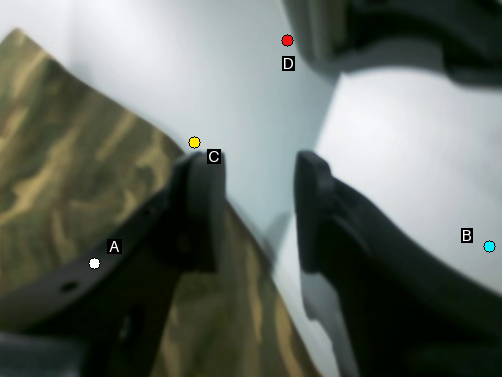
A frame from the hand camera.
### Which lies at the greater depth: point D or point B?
Between point D and point B, the object deeper in the scene is point D.

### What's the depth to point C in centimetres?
The z-distance from the camera to point C is 17.6 centimetres.

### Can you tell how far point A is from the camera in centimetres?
From where the picture was taken, point A is about 6.6 centimetres away.

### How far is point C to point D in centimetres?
A straight line from point C to point D would be 8.2 centimetres long.

